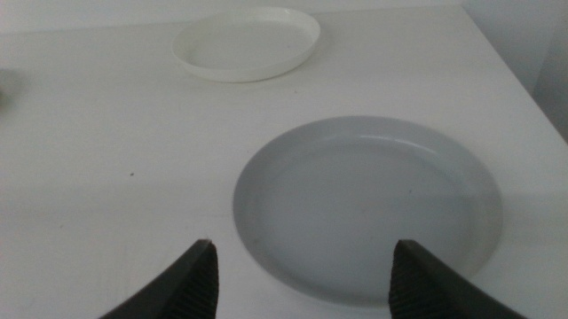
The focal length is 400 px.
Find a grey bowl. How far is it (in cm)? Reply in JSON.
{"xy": [368, 208], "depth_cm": 28.9}
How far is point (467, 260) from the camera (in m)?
0.247
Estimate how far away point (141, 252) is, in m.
0.281
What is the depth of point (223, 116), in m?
0.404
